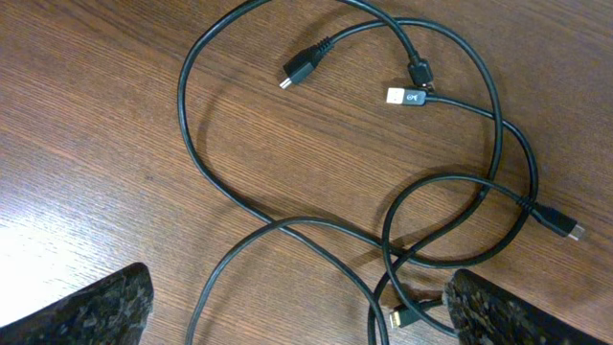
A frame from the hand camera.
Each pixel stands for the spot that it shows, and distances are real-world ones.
**Question:** The point at [563, 256] and the point at [379, 179]: distance?
**Answer:** Looks like 17.0 cm.

**Question:** How much is the distance from the point at [208, 126] to the point at [119, 193]?
**Answer:** Around 8.8 cm.

**Question:** distance camera the point at [530, 73]
**Answer:** About 26.8 cm from the camera.

**Question:** Depth estimate for the point at [379, 179], please.
**Answer:** Depth: 25.6 cm.

**Question:** Estimate the distance from the camera to the point at [48, 96].
**Answer:** Somewhere near 24.8 cm.

**Question:** I'd like the distance from the camera to the point at [208, 126].
**Answer:** Approximately 25.2 cm.

